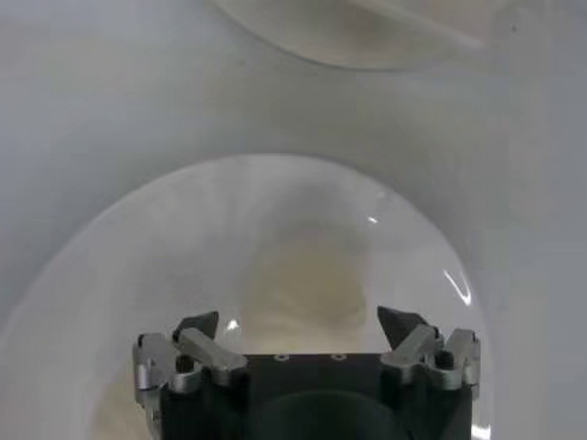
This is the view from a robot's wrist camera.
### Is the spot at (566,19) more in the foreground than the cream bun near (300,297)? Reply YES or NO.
NO.

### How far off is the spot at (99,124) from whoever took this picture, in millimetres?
230

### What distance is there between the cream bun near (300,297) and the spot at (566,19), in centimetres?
32.7

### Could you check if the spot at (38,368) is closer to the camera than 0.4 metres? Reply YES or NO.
YES.

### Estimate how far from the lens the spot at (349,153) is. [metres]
0.277

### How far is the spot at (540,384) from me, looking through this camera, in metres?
0.320

